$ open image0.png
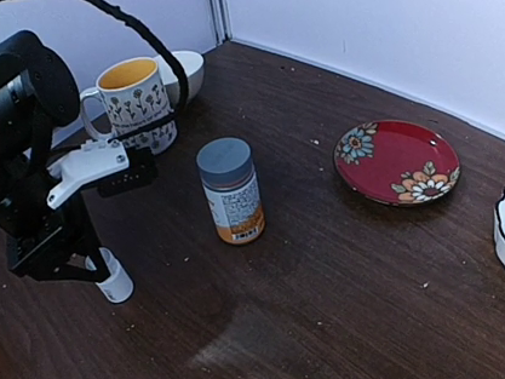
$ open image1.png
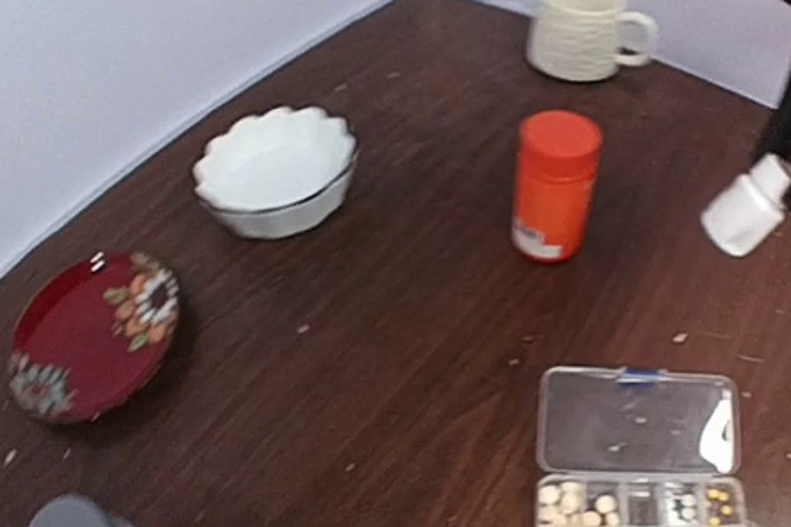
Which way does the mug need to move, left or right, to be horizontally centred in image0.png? Right
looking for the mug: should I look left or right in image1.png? Right
